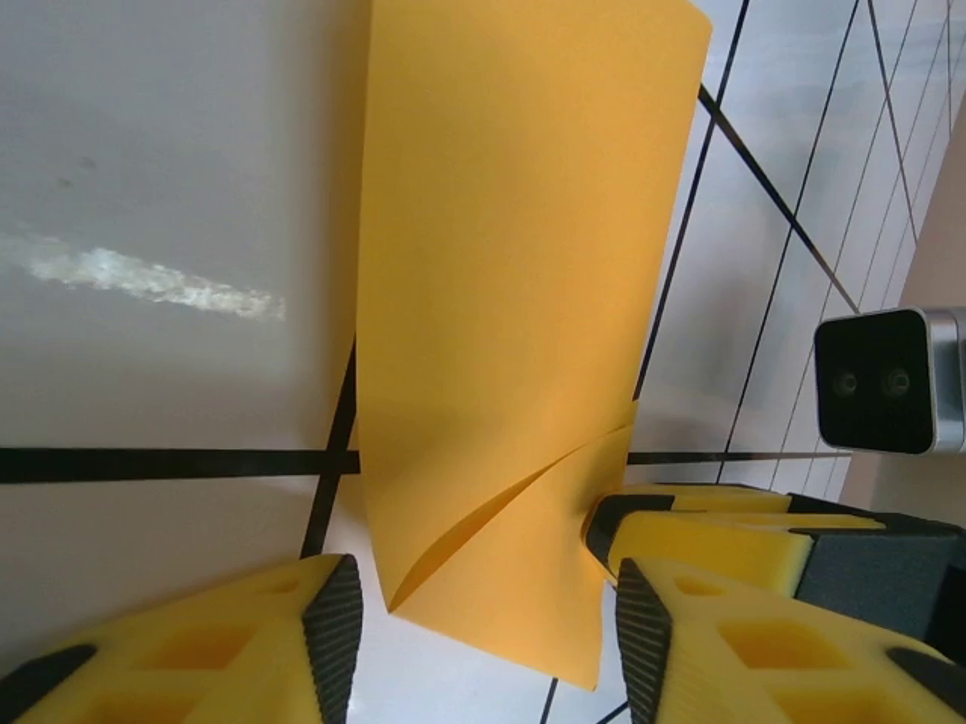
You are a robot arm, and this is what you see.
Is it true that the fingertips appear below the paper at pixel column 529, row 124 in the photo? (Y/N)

Y.

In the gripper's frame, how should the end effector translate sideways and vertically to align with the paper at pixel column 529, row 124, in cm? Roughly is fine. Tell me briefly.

It's 1 cm right and 6 cm up.

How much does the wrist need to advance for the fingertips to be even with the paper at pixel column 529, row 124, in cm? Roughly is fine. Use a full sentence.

Moving straight along its axis, the tool tip reaches the level of the paper at pixel column 529, row 124 after 4 cm.

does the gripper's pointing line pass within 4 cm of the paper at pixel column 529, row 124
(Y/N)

N

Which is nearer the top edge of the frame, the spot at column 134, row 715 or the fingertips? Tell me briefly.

The fingertips are nearer the top of the frame than the spot at column 134, row 715.

